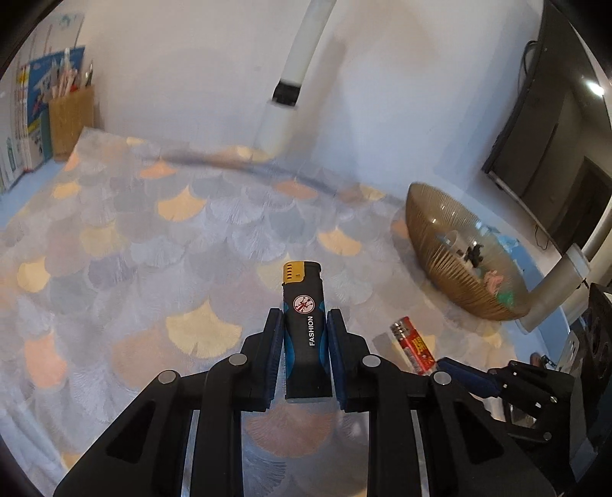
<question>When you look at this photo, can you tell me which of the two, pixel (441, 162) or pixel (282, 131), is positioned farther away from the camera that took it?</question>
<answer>pixel (441, 162)</answer>
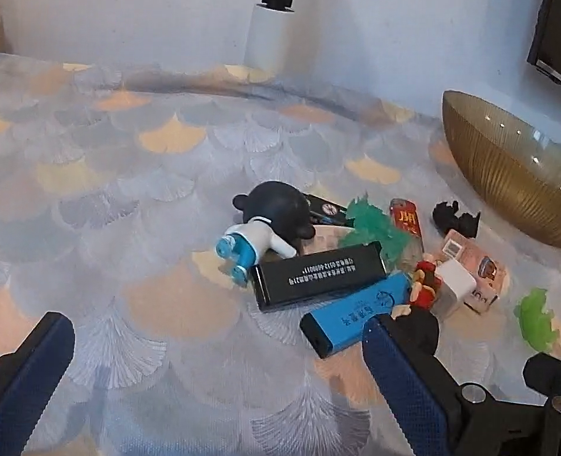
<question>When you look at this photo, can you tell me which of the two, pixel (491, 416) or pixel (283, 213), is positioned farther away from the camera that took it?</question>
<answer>pixel (283, 213)</answer>
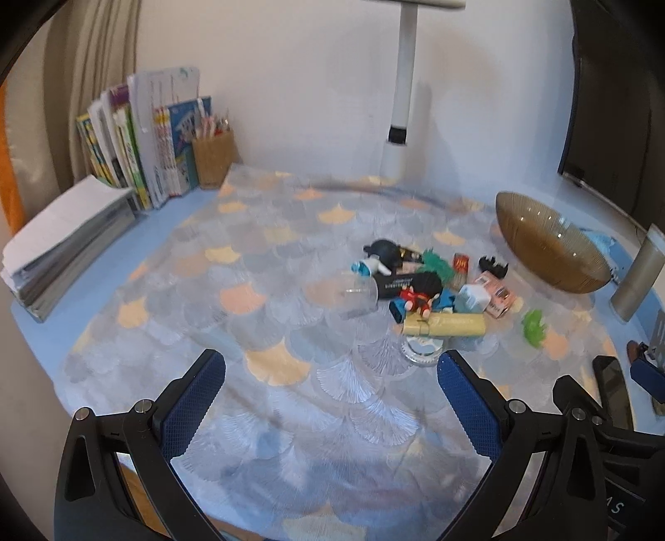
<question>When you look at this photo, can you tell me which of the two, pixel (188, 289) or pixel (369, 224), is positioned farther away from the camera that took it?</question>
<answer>pixel (369, 224)</answer>
